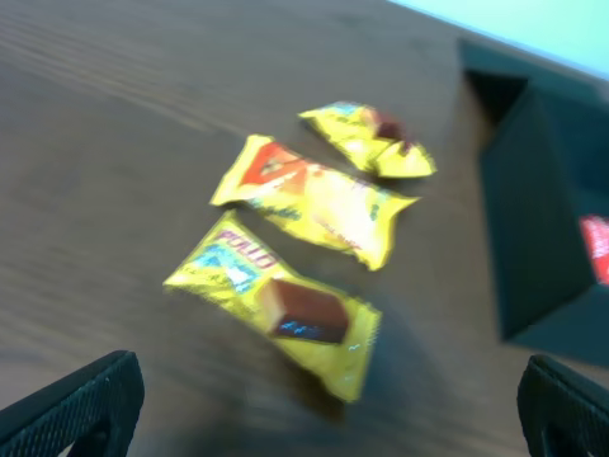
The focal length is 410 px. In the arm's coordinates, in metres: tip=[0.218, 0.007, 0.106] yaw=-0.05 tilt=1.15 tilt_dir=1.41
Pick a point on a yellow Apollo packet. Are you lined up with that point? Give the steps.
Yellow Apollo packet: at (338, 211)
Going straight down, the gripper lands: below the image
Offset right in the image ≈ 0.030 m
Offset up in the image ≈ 0.130 m
Image right, in the arm's axes = (cos(yaw), sin(yaw)) = (cos(-0.05), sin(-0.05)) = (0.999, -0.050)
Image up, in the arm's axes = (-sin(yaw), cos(yaw)) = (0.050, 0.999)
Move = offset right × image right + offset up × image up = 0.030 × (0.999, -0.050) + 0.130 × (0.050, 0.999) = (0.036, 0.128) m
Goal = tip + move = (0.218, 0.007) + (0.036, 0.128) = (0.254, 0.135) m
Length of the move = √(0.036² + 0.128²) = 0.133 m
Lined up (within 0.02 m)? 0.133 ≥ 0.02, so no
